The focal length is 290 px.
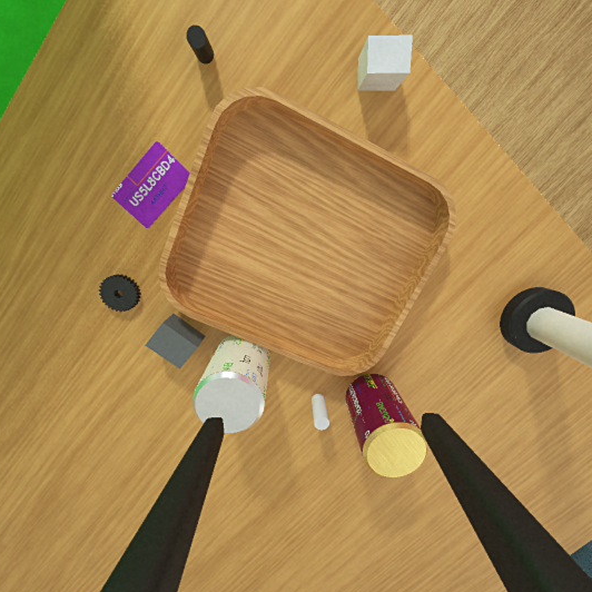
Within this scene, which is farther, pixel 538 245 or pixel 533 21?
pixel 533 21

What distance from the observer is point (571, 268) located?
1.258 feet

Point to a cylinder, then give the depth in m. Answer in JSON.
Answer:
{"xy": [319, 412], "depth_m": 0.386}

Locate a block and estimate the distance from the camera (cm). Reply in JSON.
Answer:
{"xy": [175, 341], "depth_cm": 36.0}

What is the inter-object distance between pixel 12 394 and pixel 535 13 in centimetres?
181.1

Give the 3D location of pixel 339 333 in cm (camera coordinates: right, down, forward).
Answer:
(6.0, 5.1, 39.7)

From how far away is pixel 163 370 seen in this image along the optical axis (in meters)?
0.408

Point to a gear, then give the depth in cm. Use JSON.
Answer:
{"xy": [124, 287], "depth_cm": 36.6}

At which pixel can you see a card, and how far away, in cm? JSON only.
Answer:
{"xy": [151, 185], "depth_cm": 34.3}

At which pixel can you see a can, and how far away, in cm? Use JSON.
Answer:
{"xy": [234, 385], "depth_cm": 29.4}

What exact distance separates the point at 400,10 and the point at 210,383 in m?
1.387

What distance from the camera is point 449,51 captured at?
1.050 metres

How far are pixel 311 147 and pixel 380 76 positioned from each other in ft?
0.309

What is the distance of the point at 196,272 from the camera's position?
1.212ft

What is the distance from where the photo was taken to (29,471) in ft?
1.471

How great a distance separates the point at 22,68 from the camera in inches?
18.42

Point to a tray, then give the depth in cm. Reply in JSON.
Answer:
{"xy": [302, 234], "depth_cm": 36.0}

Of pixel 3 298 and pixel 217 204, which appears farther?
pixel 3 298

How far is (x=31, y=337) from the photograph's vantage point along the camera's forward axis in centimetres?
39.1

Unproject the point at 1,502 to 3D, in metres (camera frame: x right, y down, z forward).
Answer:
(-0.461, 0.323, 0.463)

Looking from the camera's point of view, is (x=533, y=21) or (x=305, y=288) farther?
(x=533, y=21)

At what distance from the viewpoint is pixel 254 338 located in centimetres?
36.2

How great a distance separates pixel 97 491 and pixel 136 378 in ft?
0.707
